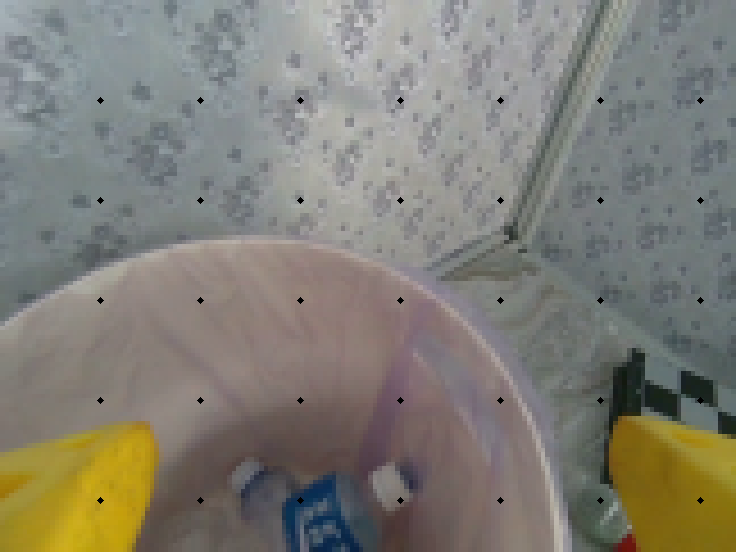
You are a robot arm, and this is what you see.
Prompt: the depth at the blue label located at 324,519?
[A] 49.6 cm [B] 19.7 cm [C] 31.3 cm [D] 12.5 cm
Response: C

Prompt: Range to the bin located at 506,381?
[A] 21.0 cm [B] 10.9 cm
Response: A

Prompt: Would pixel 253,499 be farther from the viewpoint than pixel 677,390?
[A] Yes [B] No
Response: B

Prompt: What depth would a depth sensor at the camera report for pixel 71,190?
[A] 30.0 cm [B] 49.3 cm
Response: A

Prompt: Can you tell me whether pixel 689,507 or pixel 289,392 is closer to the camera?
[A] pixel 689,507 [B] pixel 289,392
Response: A

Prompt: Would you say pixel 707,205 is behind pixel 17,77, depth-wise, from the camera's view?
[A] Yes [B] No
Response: A

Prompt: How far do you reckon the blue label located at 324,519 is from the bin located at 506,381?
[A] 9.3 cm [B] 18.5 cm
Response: B

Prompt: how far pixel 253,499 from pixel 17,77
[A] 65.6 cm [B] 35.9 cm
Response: B

